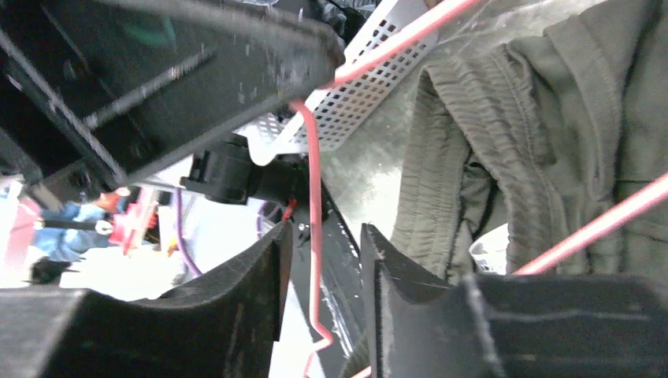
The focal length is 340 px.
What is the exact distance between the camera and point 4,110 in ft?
0.34

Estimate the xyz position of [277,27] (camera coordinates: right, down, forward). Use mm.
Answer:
(-18, -46, 98)

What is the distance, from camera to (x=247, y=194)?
17.47 inches

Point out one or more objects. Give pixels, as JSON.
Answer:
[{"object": "hanger", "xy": [315, 181]}]

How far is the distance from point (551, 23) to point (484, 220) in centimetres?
16.8

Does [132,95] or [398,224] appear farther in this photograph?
[398,224]

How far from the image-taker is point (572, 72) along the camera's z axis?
188 mm

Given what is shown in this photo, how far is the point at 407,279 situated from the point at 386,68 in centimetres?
30.0

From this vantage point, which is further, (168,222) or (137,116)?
(168,222)

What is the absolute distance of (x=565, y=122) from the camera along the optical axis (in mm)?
206

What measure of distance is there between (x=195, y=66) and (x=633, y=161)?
8.36 inches

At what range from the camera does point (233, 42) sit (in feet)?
0.33

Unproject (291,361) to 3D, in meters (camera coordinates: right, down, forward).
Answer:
(-0.062, 0.223, 0.433)

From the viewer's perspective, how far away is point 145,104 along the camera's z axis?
116 millimetres

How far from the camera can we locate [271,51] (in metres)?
0.10

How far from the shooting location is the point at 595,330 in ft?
0.10

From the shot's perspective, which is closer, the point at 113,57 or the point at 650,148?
the point at 113,57

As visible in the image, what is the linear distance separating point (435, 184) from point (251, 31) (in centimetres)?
21.3
